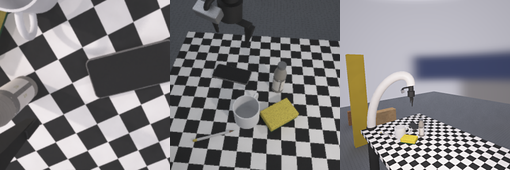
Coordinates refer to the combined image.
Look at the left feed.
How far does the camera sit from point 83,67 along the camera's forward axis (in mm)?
350

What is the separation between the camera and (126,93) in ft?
1.160

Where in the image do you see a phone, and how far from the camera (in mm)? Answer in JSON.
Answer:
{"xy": [133, 68], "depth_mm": 329}

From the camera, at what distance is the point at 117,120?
375 mm

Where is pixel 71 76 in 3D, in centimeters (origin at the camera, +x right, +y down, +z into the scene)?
(-2.0, -1.5, 35.9)

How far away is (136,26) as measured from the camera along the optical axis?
314 mm

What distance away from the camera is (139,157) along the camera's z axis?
0.396m

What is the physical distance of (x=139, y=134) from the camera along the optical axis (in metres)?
0.378

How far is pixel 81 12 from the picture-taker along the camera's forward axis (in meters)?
0.322

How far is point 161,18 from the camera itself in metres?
0.303
